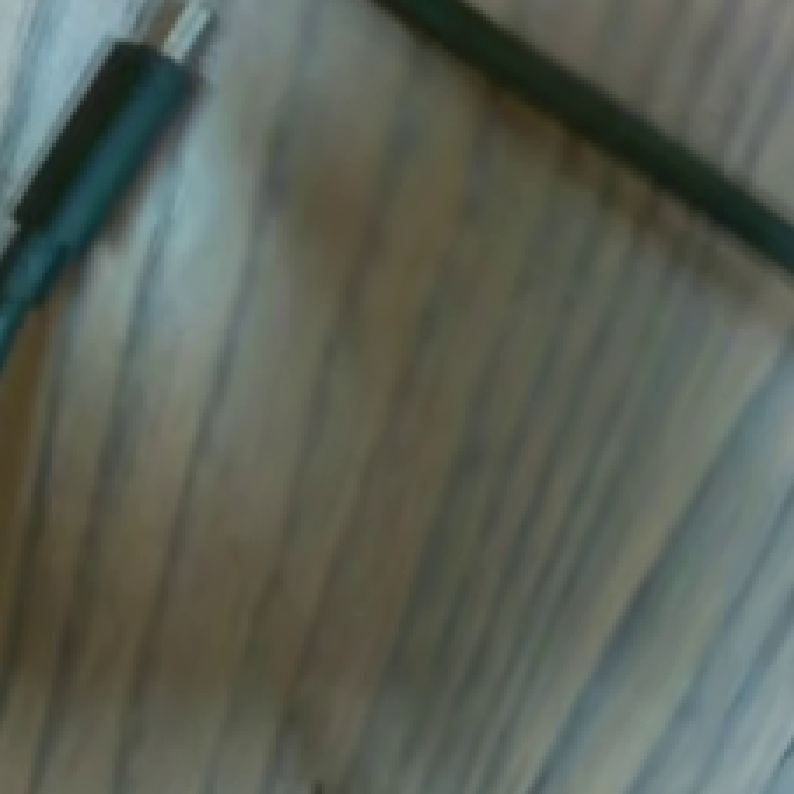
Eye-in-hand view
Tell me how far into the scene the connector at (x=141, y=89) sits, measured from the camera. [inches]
4.9 in.

